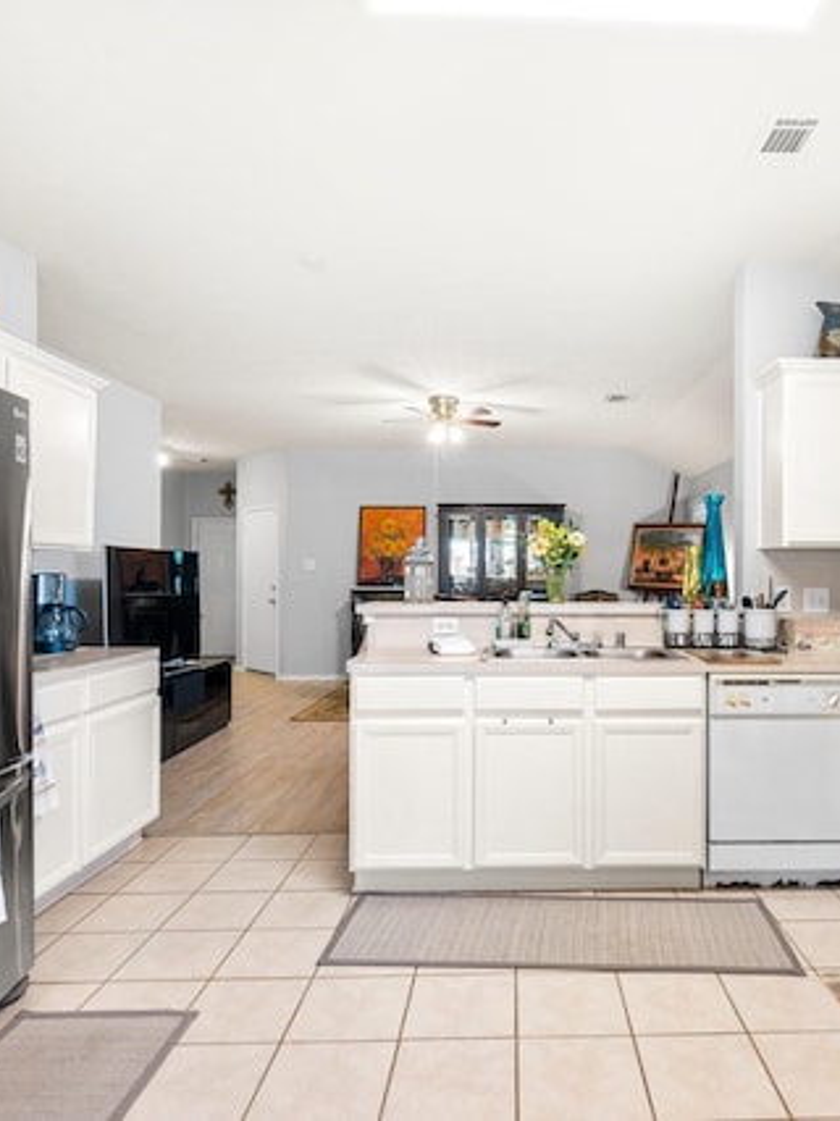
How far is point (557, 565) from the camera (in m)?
3.354
